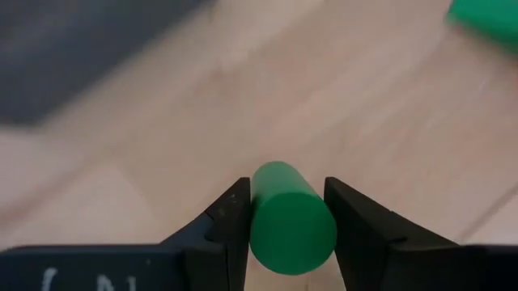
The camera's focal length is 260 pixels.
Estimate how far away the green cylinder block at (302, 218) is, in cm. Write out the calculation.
Real size ~ 2.6 cm
Edge pixels: (253, 217), (333, 219)
Apparent size = sqrt((333 - 253)**2 + (219 - 217)**2) = 80 px
Depth = focal length * real size / apparent size = 260 * 2.6 / 80 = 8.4 cm
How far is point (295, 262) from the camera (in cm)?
8.5
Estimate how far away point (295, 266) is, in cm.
8.5
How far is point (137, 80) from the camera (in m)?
0.173
